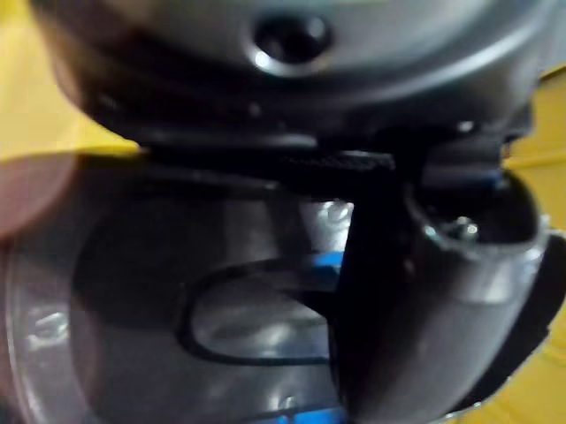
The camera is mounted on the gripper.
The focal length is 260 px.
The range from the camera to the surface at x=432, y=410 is 5.9 cm.
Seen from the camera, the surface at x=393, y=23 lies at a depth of 3.8 cm.
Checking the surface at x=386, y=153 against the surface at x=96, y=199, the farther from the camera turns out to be the surface at x=96, y=199.
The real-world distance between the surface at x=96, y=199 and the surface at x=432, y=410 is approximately 11.2 cm.
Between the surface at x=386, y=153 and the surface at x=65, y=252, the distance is 11.2 cm.
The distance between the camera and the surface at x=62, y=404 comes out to 13.1 cm.
